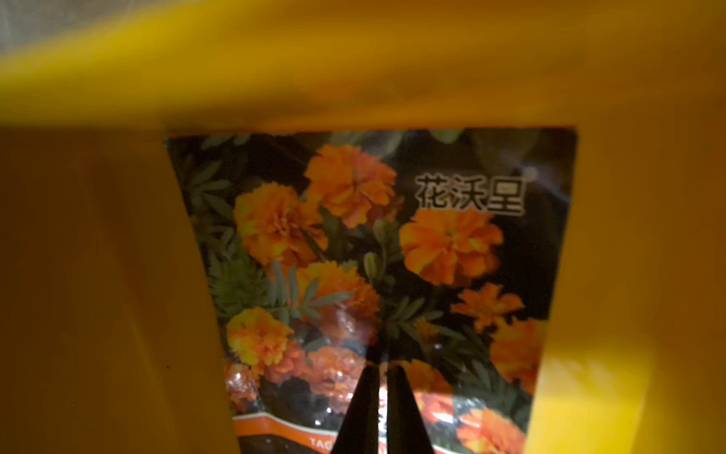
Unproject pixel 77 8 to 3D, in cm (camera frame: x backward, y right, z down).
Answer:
(-20.3, -20.4, -14.6)

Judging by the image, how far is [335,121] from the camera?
0.280 feet

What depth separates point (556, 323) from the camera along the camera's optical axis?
8.2 cm

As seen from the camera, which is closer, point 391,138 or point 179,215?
point 391,138

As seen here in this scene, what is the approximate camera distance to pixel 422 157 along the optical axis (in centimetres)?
8.1

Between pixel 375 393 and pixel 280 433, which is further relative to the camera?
pixel 280 433

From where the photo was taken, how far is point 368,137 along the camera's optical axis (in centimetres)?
8.4

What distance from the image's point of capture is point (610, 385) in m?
0.08

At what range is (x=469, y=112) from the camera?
7.7cm

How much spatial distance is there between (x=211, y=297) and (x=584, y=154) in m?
0.14

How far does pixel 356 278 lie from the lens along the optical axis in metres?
0.09

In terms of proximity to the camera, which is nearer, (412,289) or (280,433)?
(412,289)

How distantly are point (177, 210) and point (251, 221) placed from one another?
3.2 centimetres

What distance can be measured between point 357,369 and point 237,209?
0.230 ft

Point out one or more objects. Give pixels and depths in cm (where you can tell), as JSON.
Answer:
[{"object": "seed bag", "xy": [360, 245], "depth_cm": 8.9}, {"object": "open drawer", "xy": [93, 279]}]

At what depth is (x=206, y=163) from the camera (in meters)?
0.10

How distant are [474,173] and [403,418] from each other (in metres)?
0.07

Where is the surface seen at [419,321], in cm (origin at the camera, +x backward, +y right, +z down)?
(-9.0, 1.9, 3.0)
